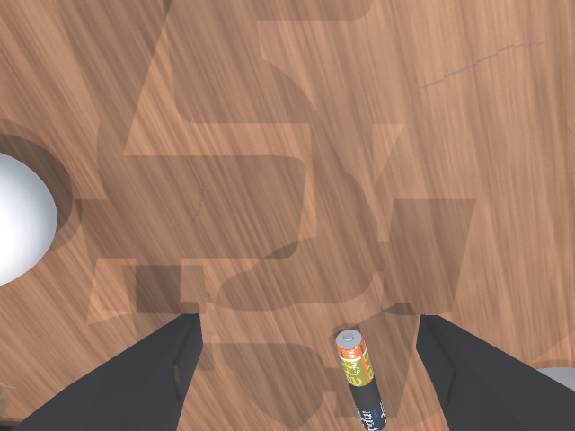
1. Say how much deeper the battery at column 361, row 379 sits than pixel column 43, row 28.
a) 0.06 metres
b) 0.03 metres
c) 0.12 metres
b)
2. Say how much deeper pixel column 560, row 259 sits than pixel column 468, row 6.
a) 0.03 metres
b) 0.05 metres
a)
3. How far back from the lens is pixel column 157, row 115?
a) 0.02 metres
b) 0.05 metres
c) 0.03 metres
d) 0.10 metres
d)
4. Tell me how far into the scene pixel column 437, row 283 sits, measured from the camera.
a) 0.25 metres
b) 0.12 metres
b)
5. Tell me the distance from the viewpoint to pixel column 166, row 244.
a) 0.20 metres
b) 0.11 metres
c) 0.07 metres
b)
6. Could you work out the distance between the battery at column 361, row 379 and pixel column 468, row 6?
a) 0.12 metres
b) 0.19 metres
a)
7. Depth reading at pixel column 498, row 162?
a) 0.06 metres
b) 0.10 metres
b)
